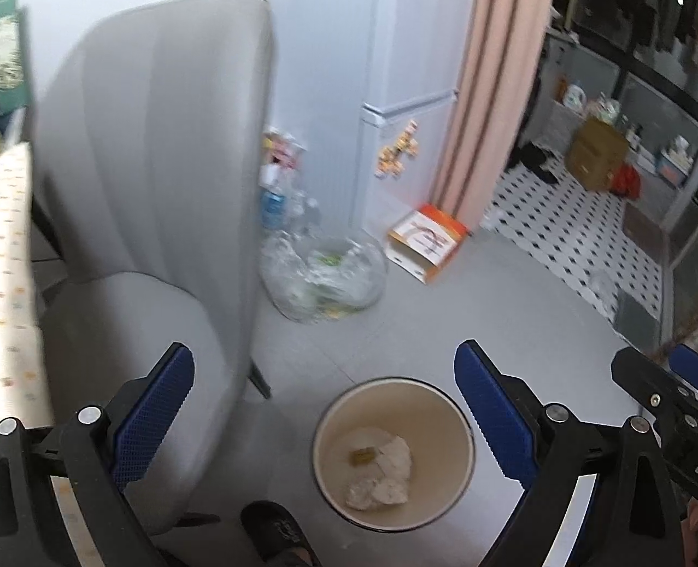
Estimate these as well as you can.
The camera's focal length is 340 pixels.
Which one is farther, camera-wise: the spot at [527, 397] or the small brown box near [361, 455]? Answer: The small brown box near [361, 455] is farther.
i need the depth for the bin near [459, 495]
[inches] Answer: Its depth is about 15.8 inches.
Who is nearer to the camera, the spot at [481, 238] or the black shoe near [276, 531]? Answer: The black shoe near [276, 531] is closer to the camera.
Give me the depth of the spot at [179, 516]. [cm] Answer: Depth: 34.3 centimetres.
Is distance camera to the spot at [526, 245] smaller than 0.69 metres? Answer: No
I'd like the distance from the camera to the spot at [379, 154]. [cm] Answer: Maybe 84.6 centimetres.
